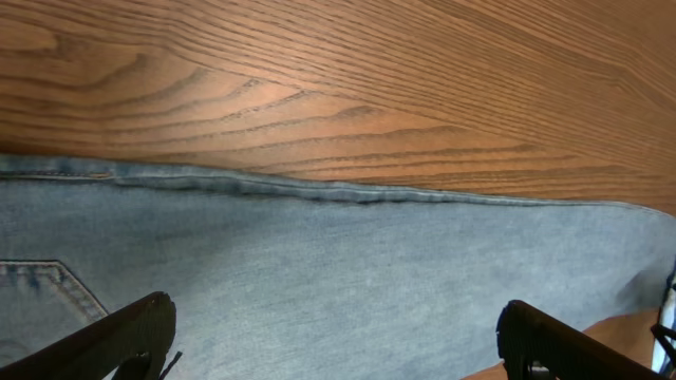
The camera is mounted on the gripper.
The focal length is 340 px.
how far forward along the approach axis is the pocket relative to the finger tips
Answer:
Still 7.5 cm.
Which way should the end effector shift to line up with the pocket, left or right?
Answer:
From what I can see, left.
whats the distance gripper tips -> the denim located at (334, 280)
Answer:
I'd put it at 17.9 cm.
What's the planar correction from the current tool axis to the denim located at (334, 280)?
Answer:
Move the gripper 0.3 cm to the left and 11.0 cm down.
